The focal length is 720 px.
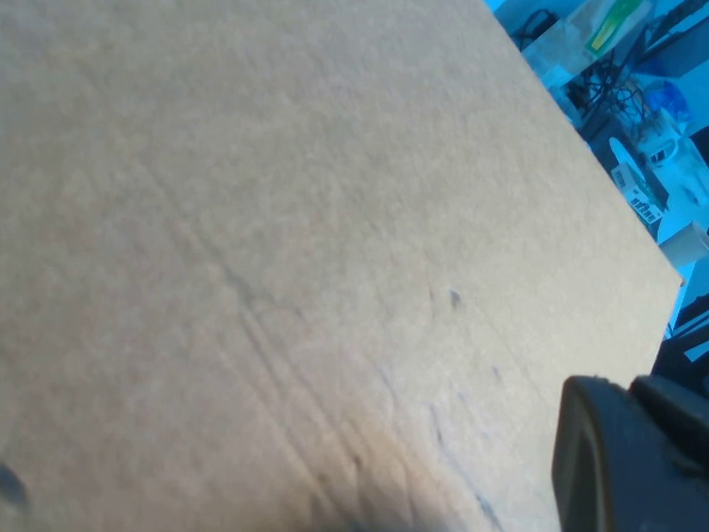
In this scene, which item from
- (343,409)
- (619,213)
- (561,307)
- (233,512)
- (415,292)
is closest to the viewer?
(233,512)

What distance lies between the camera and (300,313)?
146 millimetres

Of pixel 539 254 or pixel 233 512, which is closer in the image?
pixel 233 512

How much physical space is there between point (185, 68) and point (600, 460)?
11.8 centimetres

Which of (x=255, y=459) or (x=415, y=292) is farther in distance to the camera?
(x=415, y=292)

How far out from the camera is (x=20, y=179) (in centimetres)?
11.6

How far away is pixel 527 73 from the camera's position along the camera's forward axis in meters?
0.326

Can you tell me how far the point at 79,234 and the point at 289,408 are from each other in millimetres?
48

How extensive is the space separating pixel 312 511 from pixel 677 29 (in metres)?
2.298

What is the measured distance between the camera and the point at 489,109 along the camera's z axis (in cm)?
27.4

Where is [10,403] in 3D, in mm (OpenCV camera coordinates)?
(-47, 19, 98)

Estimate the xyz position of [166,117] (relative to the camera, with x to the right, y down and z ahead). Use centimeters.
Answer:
(-3.8, -3.0, 14.7)

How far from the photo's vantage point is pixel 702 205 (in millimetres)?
2142

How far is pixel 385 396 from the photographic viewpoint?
5.99 inches

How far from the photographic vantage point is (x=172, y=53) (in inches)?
6.26

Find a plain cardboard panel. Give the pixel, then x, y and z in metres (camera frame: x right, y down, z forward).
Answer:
(264, 219), at (-0.019, -0.010, 0.153)

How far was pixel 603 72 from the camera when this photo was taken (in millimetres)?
1862

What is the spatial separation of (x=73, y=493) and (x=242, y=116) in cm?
9.4
